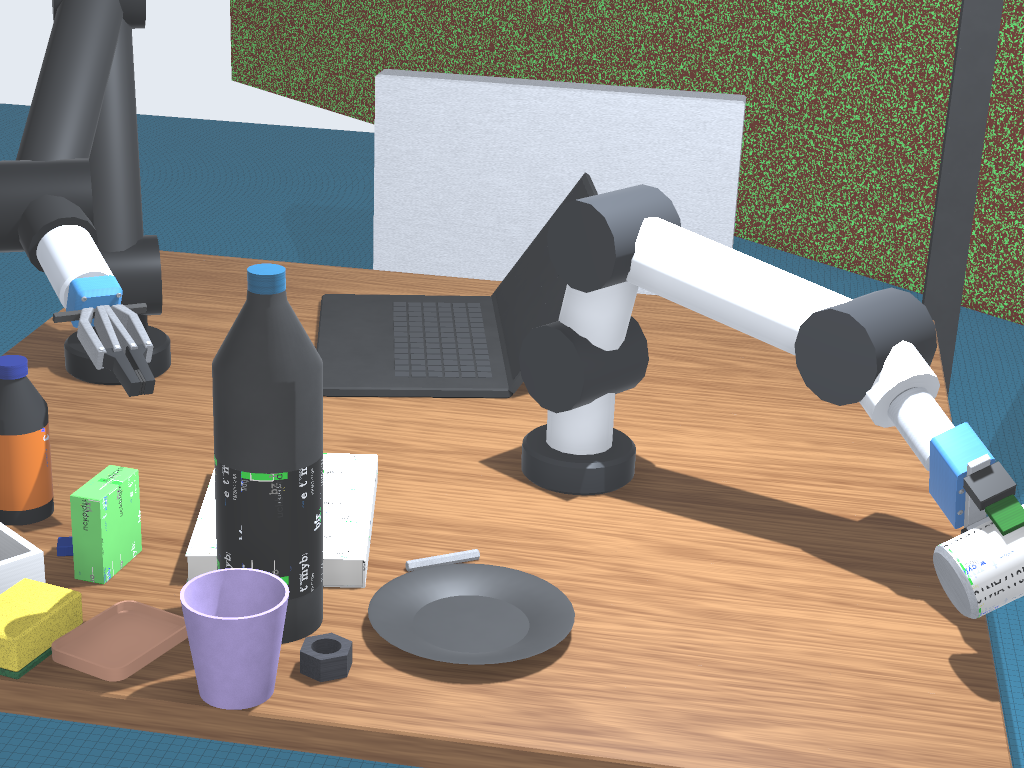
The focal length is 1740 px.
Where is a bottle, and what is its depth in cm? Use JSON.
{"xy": [271, 448], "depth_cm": 137.1}
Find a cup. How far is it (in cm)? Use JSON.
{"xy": [237, 643], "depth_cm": 131.0}
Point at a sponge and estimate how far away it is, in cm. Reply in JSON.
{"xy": [34, 623], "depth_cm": 137.9}
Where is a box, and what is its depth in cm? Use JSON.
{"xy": [106, 524], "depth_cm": 150.8}
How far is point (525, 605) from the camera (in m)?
1.501
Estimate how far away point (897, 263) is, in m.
4.620
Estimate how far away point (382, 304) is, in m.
2.217
